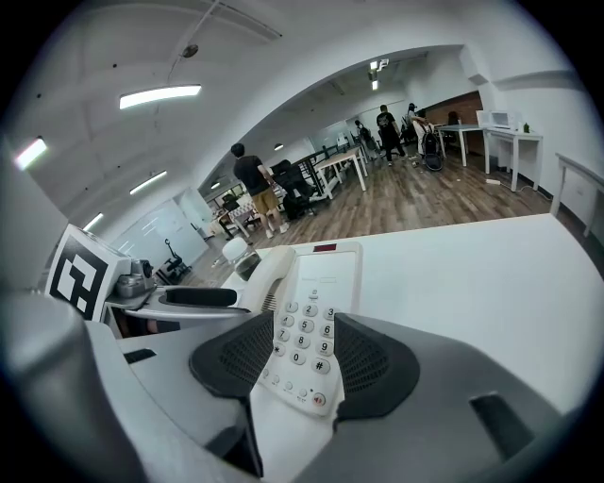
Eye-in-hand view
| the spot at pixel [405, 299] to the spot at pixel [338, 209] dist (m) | 2.2 |
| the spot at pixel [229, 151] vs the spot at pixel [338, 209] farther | spot at pixel [229, 151] |
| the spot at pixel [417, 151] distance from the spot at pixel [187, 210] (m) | 7.7 |
